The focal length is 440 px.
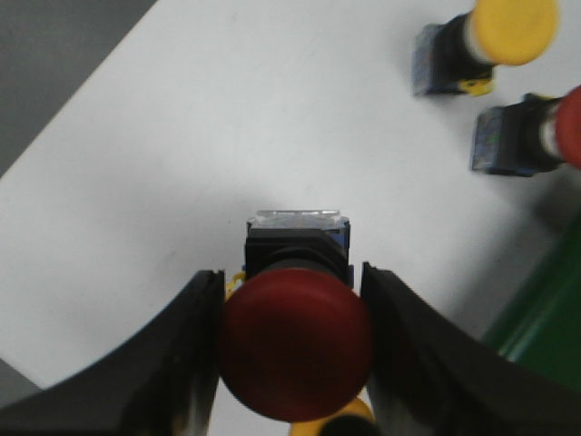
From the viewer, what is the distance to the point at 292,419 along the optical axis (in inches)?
4.06

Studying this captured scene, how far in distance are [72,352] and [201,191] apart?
0.363ft

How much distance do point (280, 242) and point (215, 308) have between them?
27 millimetres

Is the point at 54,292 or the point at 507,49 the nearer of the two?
the point at 507,49

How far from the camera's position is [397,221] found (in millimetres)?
263

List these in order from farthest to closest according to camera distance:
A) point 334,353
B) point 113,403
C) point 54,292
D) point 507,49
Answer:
1. point 54,292
2. point 507,49
3. point 334,353
4. point 113,403

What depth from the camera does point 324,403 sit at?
0.102 m

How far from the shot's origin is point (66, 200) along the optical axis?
24.0 centimetres

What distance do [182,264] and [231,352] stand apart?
154mm

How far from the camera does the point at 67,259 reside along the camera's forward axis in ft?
0.788

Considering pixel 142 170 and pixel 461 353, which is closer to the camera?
pixel 461 353

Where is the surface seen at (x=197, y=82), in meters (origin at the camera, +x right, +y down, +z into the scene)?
(-0.052, -0.064, 0.247)

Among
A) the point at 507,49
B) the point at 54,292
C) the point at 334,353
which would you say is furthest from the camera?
the point at 54,292

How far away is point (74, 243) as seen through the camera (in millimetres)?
241

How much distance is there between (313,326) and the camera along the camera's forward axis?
0.324 ft

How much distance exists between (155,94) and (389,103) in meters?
0.133

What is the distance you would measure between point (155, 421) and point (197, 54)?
214 mm

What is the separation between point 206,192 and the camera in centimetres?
24.9

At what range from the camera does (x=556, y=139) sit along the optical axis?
197 millimetres

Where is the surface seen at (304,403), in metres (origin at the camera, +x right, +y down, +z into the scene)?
(0.003, 0.047, 0.102)

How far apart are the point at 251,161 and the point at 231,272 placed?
0.064 meters

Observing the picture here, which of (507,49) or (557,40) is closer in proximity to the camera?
(507,49)

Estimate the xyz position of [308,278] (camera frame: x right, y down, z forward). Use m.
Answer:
(0.004, 0.018, 0.102)
